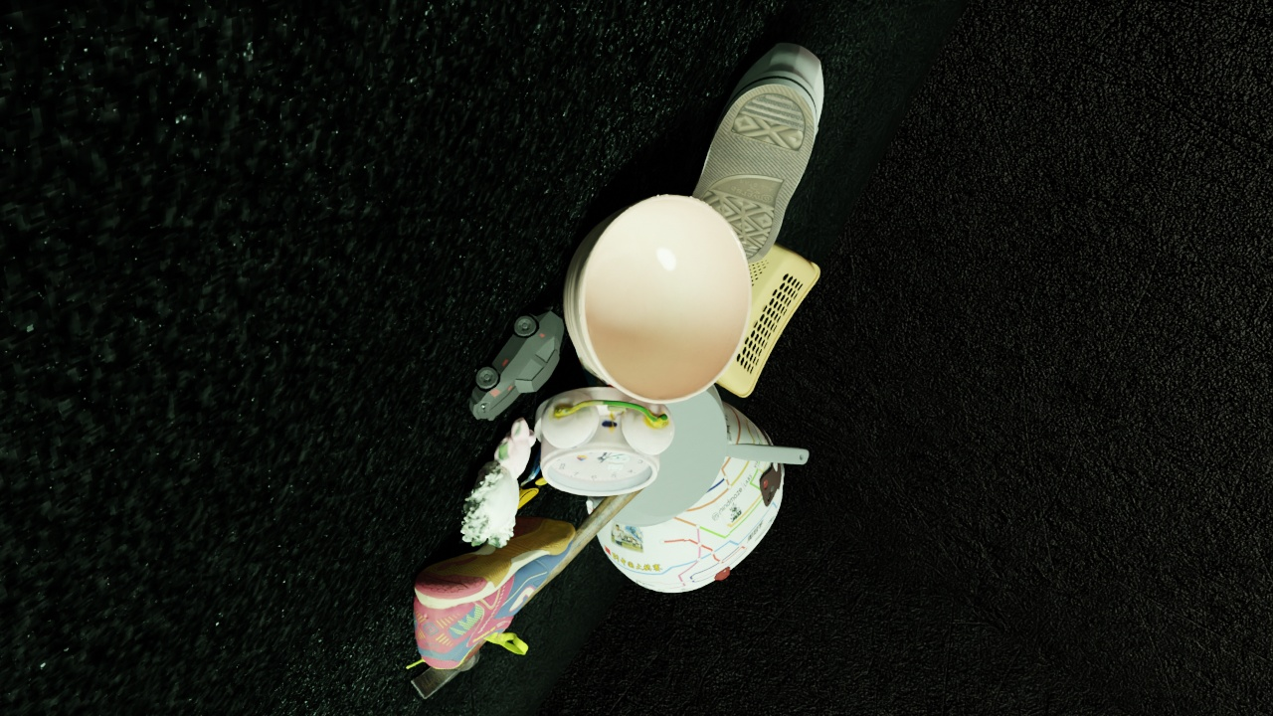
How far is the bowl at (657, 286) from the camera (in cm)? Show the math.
Edges: (658, 194), (658, 405)
True size ≈ 15.6 cm
Size in pixels = 405 - 194 = 211 px
Focal length ≈ 910 px
Depth = focal length * true size / size in pixels = 910 * 15.6 / 211 = 67.3 cm
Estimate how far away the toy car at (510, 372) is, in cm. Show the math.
Edges: (557, 315), (480, 420)
True size ≈ 9.1 cm
Size in pixels = sqrt((557 - 480)^2 + (420 - 315)^2) = 130 px
Depth = focal length * true size / size in pixels = 910 * 9.1 / 130 = 63.7 cm
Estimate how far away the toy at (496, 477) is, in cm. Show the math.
Edges: (520, 418), (490, 545)
True size ≈ 10.8 cm
Size in pixels = sqrt((520 - 490)^2 + (545 - 418)^2) = 130 px
Depth = focal length * true size / size in pixels = 910 * 10.8 / 130 = 75.6 cm
